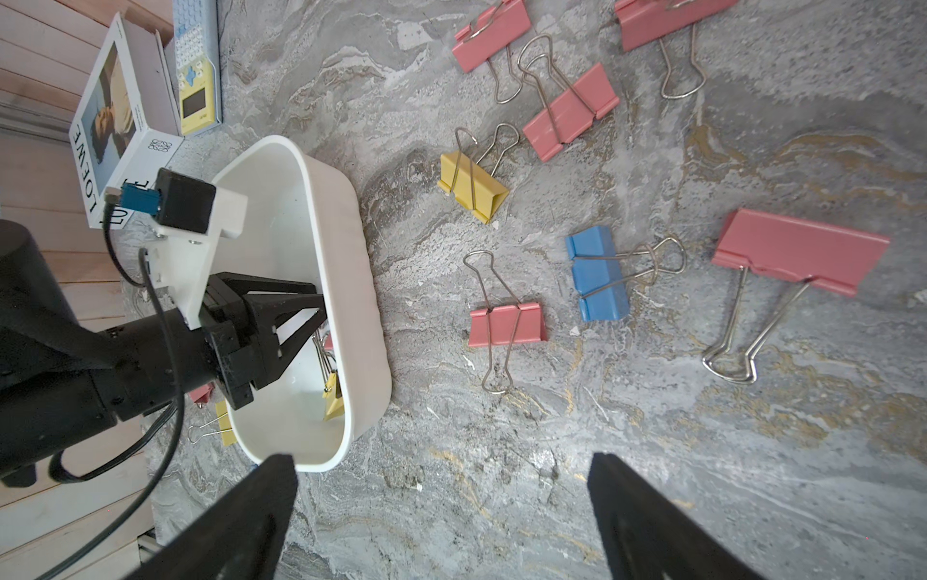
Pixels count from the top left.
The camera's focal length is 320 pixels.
> Find the depth of the box at column 345, row 282. I need it in centimeters.
Looks like 24.4 centimetres.
> Determine whether the gripper is lined up with the box at column 345, row 282 to a tolerance of 3 centimetres.
Nope
